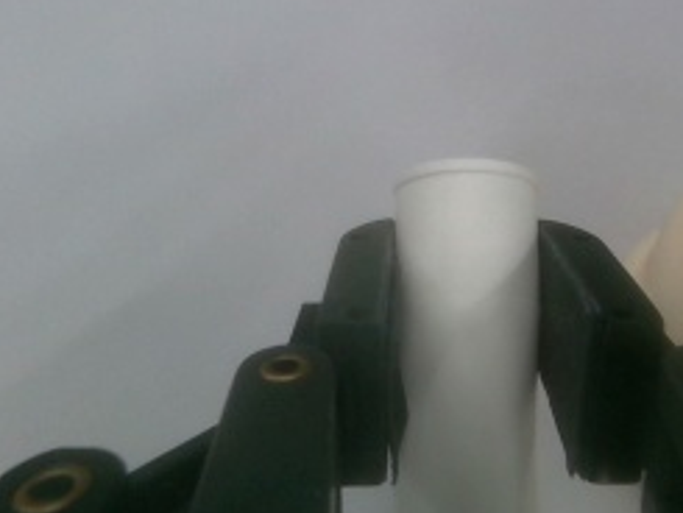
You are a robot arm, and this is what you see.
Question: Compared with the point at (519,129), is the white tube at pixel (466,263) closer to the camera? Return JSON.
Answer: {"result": true}

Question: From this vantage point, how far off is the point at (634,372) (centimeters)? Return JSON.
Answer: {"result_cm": 7.3}

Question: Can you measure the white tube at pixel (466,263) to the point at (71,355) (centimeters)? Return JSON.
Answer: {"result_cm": 12.0}

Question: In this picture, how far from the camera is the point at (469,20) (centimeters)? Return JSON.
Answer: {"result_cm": 24.8}

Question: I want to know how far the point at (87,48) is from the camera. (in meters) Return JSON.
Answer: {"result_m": 0.224}

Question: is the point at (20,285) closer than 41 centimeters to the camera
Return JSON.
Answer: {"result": true}

